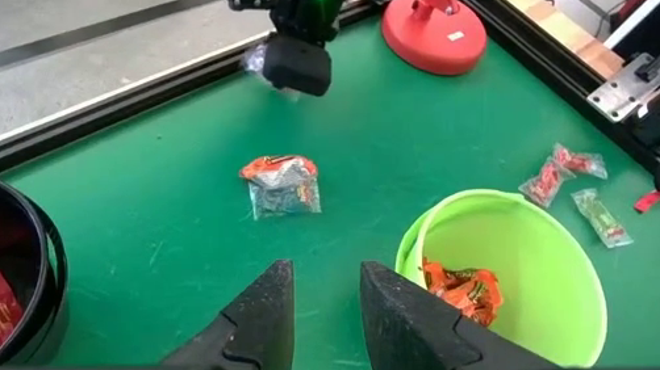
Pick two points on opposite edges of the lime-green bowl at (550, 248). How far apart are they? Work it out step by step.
Physical span ≈ 14.8 cm
Opposite edges: (425, 212), (608, 324)
Span in pixels = sqrt((608 - 425)^2 + (324 - 212)^2) = 215 px
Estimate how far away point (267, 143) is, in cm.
46.6
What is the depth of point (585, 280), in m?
0.320
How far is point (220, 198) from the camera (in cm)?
42.3
